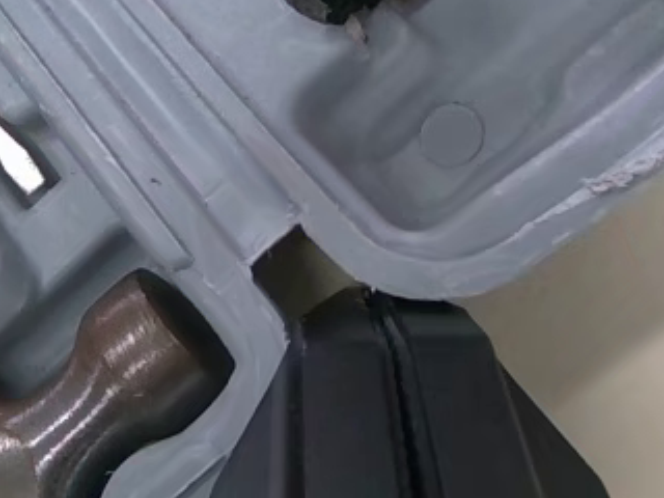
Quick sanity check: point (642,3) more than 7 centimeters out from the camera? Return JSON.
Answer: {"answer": true}
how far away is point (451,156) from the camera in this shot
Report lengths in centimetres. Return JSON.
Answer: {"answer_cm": 10.2}
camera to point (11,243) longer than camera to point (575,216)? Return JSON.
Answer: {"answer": true}
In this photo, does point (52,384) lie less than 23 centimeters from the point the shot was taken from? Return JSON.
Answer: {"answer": true}
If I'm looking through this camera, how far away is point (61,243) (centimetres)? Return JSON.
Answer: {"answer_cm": 10.7}
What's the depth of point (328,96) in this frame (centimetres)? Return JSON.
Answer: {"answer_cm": 9.8}
